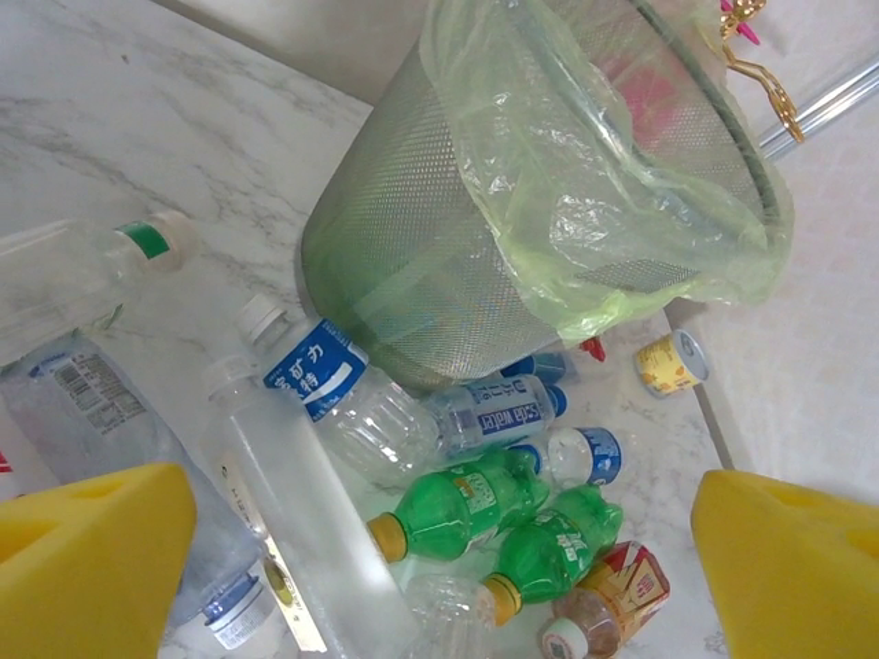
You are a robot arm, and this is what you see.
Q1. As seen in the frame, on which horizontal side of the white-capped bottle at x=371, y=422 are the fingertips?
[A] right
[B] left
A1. A

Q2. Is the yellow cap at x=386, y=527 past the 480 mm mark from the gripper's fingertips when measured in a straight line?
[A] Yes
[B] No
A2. B

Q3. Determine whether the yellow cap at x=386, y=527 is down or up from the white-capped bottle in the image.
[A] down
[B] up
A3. A

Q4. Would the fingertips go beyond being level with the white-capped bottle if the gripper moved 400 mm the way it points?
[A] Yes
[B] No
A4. A

